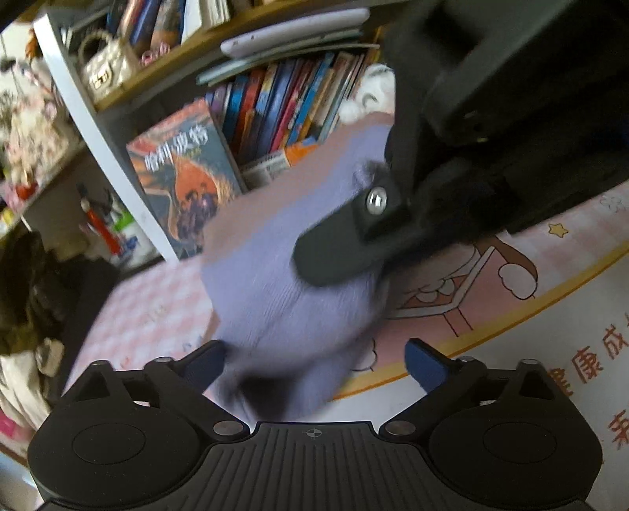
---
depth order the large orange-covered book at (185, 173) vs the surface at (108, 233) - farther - The surface at (108, 233).
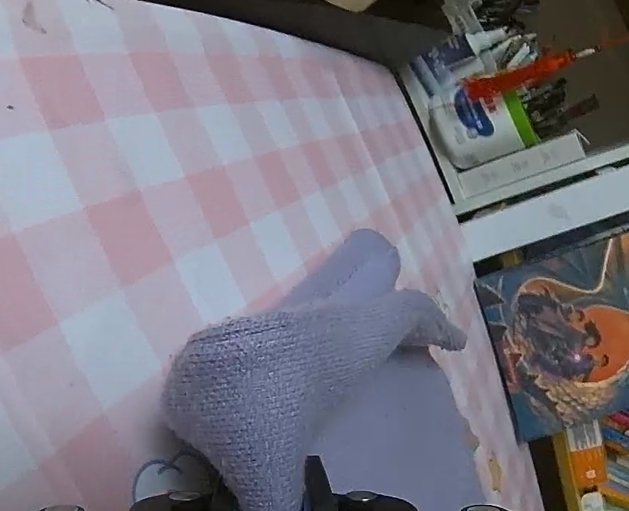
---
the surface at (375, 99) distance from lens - 44.1 cm.
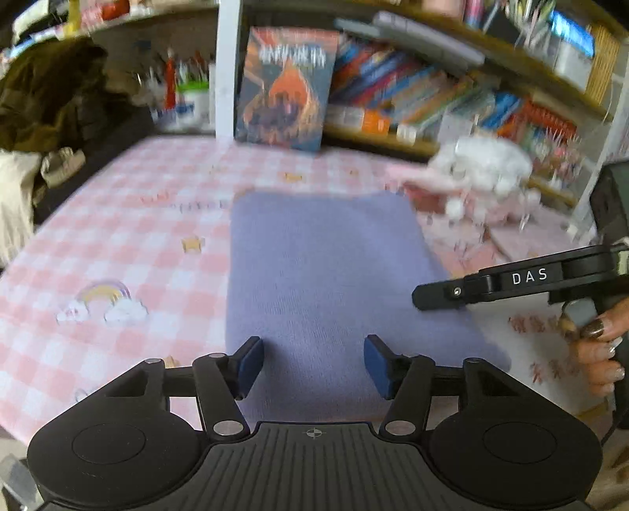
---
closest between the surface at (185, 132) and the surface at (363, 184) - The surface at (363, 184).
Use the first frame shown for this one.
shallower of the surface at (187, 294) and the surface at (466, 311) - The surface at (466, 311).
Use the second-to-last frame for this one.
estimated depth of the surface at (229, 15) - 28.3 cm.
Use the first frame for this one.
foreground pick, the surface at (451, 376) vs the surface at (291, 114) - The surface at (451, 376).
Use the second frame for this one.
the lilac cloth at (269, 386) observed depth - 12.6 cm.
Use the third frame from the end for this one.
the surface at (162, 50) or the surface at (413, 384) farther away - The surface at (162, 50).
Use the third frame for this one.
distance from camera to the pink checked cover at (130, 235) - 28.7 cm.
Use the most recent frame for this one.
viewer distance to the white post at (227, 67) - 42.5 cm.
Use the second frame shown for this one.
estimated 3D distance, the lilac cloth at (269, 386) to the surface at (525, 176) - 51.5 cm.
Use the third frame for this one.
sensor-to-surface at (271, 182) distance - 40.4 cm.
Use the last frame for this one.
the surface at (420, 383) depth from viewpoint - 7.9 cm.
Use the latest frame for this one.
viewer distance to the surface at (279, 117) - 46.8 cm.
